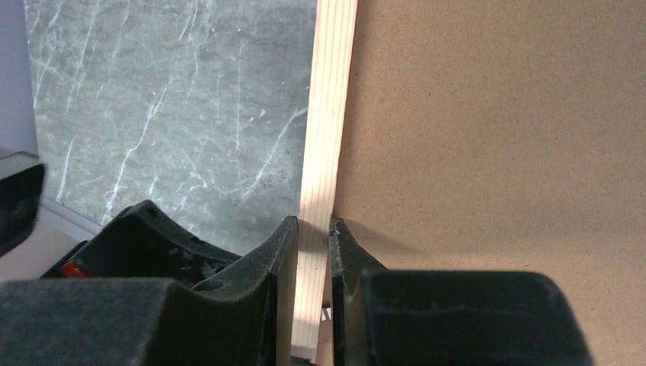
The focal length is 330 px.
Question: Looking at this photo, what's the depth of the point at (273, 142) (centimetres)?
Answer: 30.0

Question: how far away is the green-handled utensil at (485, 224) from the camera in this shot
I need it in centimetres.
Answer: no green-handled utensil in view

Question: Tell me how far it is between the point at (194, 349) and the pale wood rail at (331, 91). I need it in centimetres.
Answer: 12.1

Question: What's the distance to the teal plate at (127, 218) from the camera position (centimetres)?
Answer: no teal plate visible

